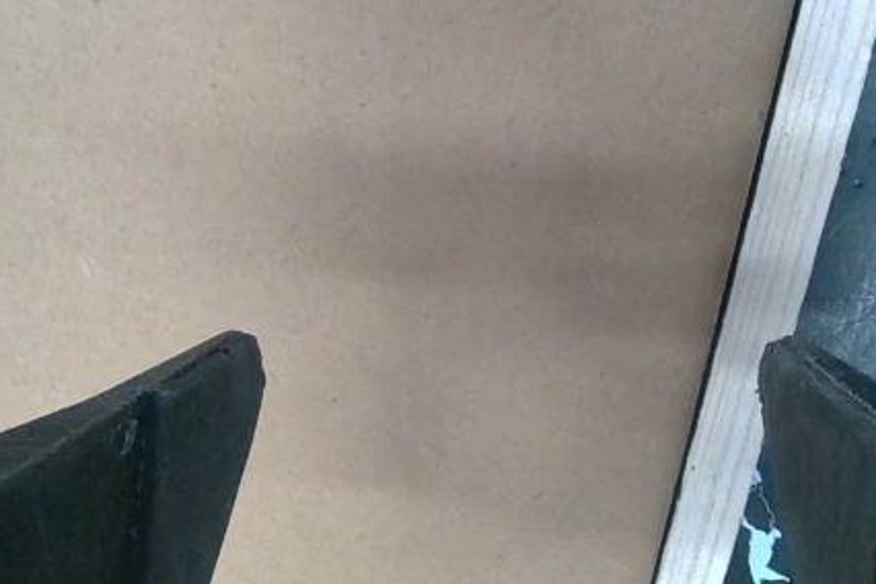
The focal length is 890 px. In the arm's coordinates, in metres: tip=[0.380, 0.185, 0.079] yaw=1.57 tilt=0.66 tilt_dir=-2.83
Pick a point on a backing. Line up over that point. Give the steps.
Backing: at (194, 56)
Where the gripper would land: (574, 264)
Gap right in the image ≈ -0.090 m
Gap up in the image ≈ 0.047 m
Image right, in the arm's axes = (cos(yaw), sin(yaw)) = (cos(1.57), sin(1.57)) = (0.001, 1.000)
Image up, in the arm's axes = (-sin(yaw), cos(yaw)) = (-1.000, 0.001)
Move = gap right × image right + gap up × image up = -0.090 × (0.001, 1.000) + 0.047 × (-1.000, 0.001) = (-0.047, -0.090) m
Goal = tip + move = (0.380, 0.185) + (-0.047, -0.090) = (0.333, 0.095) m
Length of the move = √((-0.047)² + (-0.090)²) = 0.102 m
Lined up already (within 0.02 m)? 0.102 ≥ 0.02, so no
